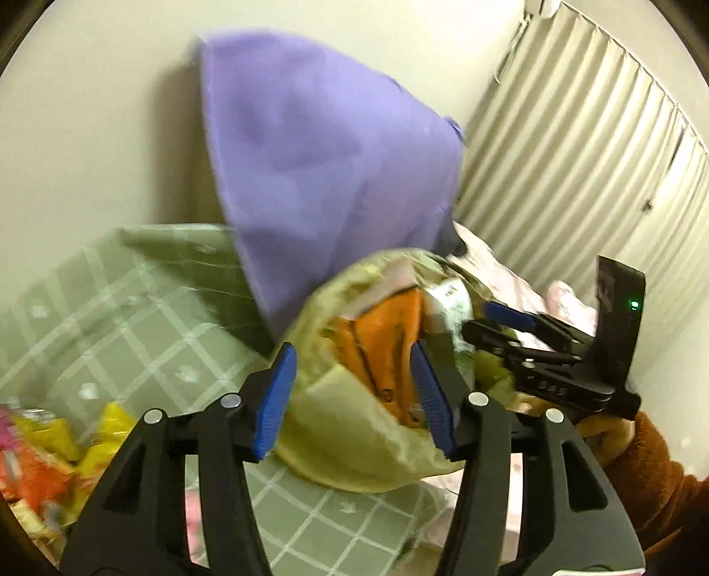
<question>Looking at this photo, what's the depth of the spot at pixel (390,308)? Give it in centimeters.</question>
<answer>Close to 19.4 centimeters.</answer>
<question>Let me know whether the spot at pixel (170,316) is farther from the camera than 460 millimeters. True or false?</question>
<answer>False.</answer>
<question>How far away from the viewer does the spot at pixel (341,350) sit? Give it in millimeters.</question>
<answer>The spot at pixel (341,350) sits about 184 millimeters away.</answer>
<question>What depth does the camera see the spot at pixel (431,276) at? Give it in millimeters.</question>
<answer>Approximately 242 millimeters.</answer>
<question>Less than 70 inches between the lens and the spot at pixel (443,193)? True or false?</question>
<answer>True.</answer>
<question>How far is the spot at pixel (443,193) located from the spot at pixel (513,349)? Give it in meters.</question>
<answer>Best guess: 0.665 meters.</answer>
